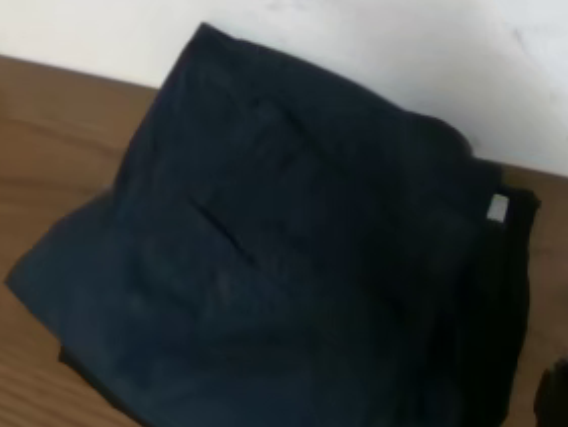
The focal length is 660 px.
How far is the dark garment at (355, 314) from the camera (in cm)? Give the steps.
Actual size: about 29.2 cm
Edge pixels: (124, 160), (503, 413)
Size in the image = sqrt((503 - 124)^2 + (413 - 160)^2) = 456 px
Distance from the camera = focal length * actual size / size in the image = 660 * 29.2 / 456 = 42.3 cm
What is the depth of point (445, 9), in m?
0.426
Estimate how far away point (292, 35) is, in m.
0.500
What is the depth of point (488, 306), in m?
0.415
